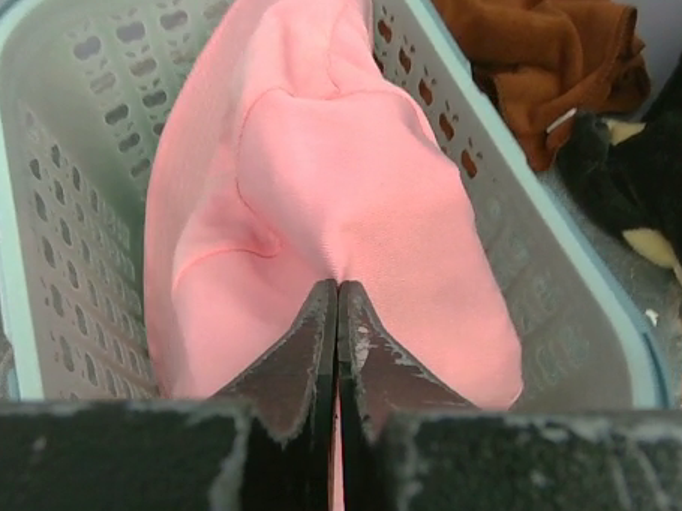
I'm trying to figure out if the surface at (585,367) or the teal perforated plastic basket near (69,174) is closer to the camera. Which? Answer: the surface at (585,367)
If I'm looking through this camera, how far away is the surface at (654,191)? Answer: It's about 36.3 cm away.
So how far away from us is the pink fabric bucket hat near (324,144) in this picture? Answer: Around 17.8 cm.
